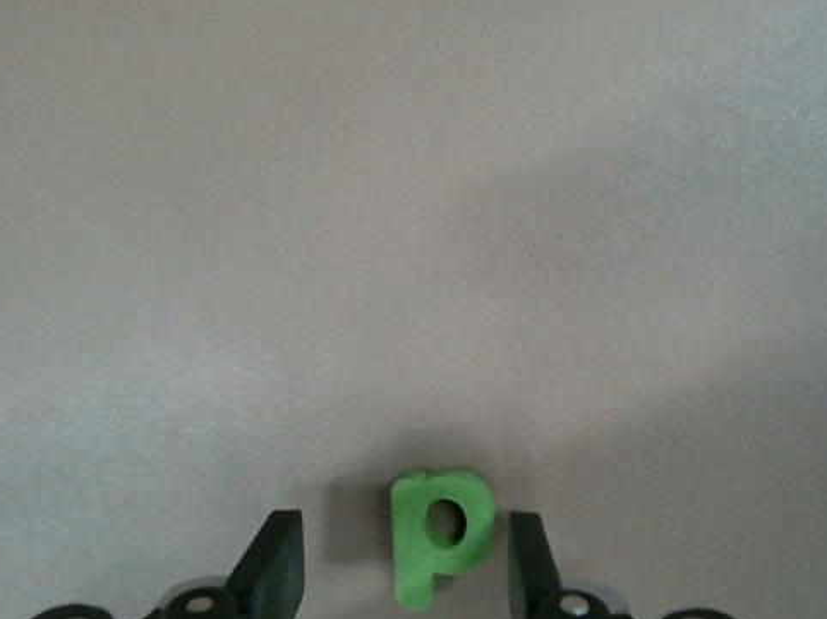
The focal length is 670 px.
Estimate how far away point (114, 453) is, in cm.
17.0
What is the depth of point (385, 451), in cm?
16.5
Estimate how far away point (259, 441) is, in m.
0.167
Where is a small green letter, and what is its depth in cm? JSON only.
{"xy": [426, 552], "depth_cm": 15.8}
